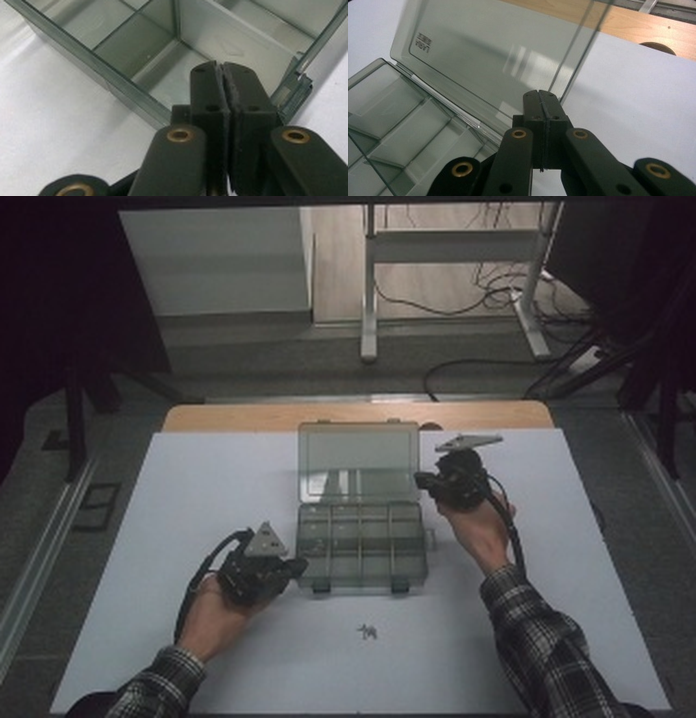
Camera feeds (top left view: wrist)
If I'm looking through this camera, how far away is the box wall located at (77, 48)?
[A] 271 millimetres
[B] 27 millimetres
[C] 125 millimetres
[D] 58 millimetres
C
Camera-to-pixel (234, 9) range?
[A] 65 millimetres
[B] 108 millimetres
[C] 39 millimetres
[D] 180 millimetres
D
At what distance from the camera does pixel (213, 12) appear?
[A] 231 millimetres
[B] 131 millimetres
B
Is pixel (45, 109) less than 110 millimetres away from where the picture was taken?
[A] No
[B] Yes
A
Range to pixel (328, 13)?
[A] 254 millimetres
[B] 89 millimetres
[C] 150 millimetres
C
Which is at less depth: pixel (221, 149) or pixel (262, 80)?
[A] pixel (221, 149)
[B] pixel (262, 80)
A
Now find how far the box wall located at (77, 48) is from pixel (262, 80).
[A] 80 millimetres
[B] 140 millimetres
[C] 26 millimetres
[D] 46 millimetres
A
